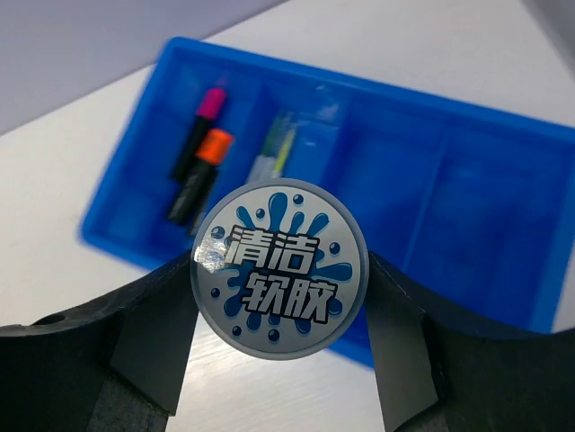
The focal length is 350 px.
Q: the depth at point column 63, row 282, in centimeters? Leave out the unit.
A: 37.2
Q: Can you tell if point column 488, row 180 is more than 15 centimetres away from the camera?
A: Yep
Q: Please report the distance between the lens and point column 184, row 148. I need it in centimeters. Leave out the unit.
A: 35.8
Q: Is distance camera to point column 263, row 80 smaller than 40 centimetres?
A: Yep
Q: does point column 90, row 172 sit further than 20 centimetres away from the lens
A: Yep
